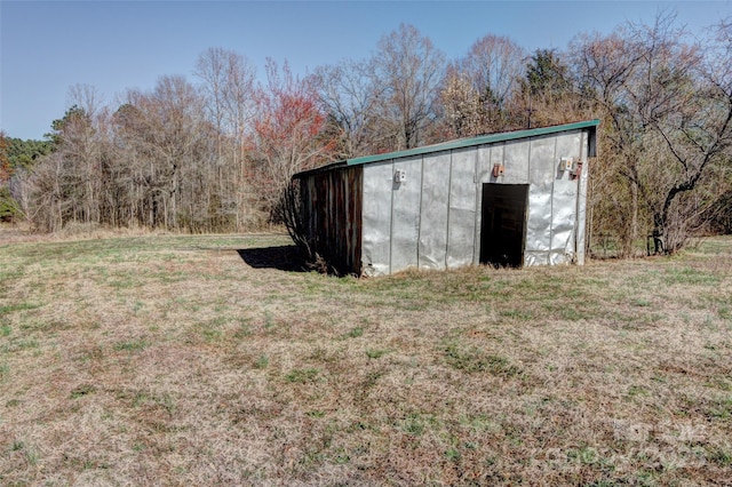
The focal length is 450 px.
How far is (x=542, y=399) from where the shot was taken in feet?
10.7

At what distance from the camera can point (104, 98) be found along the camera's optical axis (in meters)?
22.4

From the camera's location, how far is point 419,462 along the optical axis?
8.43ft

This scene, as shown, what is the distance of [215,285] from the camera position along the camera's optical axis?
24.8ft

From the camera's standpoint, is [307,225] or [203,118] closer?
[307,225]

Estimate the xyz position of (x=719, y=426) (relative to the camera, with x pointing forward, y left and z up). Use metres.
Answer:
(2.83, -2.24, -1.16)

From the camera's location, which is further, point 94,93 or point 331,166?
point 94,93

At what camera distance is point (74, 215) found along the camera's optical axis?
21484 mm

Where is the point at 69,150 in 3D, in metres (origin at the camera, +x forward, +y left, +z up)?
(21.36, 14.15, 4.44)

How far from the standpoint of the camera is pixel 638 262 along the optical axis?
30.9 ft

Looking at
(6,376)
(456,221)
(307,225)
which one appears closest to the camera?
(6,376)

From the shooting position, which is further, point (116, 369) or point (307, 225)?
point (307, 225)

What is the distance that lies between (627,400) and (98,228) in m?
22.8

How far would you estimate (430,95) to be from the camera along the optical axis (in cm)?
2823

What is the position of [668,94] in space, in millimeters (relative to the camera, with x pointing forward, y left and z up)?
(11922, -8048, 3971)

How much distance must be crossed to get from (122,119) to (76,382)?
79.2 ft

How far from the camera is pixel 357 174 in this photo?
7977 mm

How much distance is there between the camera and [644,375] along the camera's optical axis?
3.63 meters

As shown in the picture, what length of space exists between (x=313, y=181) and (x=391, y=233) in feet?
10.4

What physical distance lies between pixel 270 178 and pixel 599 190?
15.3 m

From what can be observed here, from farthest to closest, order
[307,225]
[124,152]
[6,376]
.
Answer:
[124,152]
[307,225]
[6,376]

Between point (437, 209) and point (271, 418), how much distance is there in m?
5.89

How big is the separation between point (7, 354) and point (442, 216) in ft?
21.5
